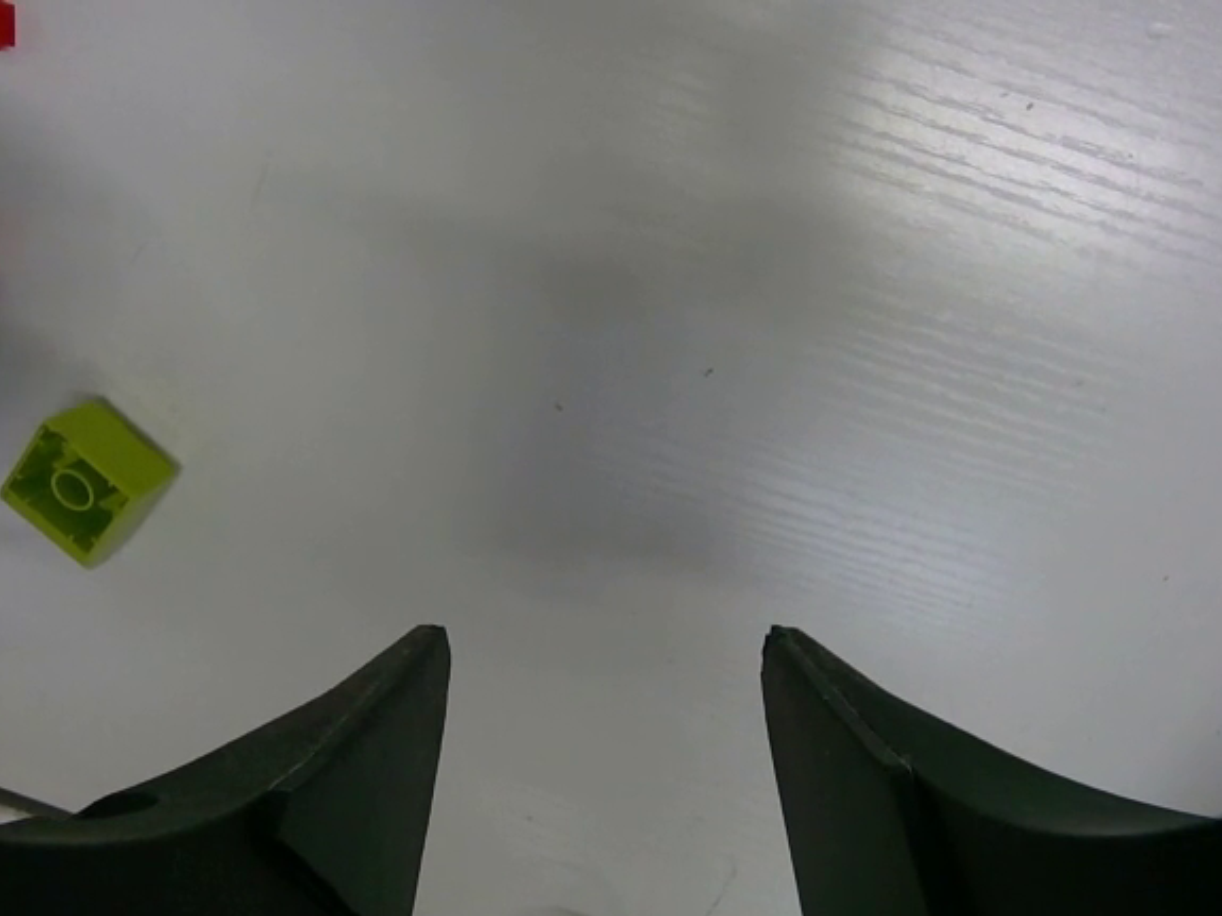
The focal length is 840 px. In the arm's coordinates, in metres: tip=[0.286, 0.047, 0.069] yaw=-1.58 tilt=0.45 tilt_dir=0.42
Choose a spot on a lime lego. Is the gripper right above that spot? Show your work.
Lime lego: pixel (88, 481)
Spot straight below the gripper: (669, 461)
Error right in the image ~ -0.166 m
Error up in the image ~ -0.011 m
Image right, in the arm's axes = (cos(yaw), sin(yaw)) = (cos(-1.58), sin(-1.58)) = (-0.009, -1.000)
Image up, in the arm's axes = (-sin(yaw), cos(yaw)) = (1.000, -0.009)
Move = error right * image right + error up * image up = -0.166 * (-0.009, -1.000) + (-0.011) * (1.000, -0.009) = (-0.010, 0.166) m
Goal = tip + move = (0.286, 0.047) + (-0.010, 0.166) = (0.276, 0.213) m
Length of the move = sqrt((-0.010)**2 + 0.166**2) = 0.166 m
Lined up (within 0.02 m)? 0.166 >= 0.02, so no
